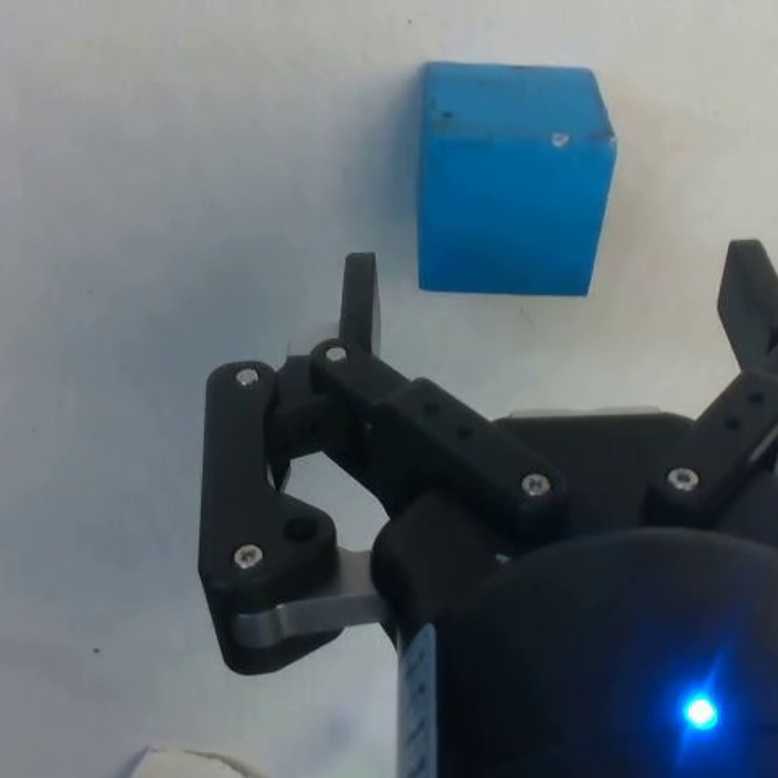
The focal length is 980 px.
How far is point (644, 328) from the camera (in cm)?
35.9
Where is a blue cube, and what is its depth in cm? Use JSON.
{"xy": [512, 177], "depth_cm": 26.4}
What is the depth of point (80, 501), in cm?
41.5
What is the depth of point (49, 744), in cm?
53.6
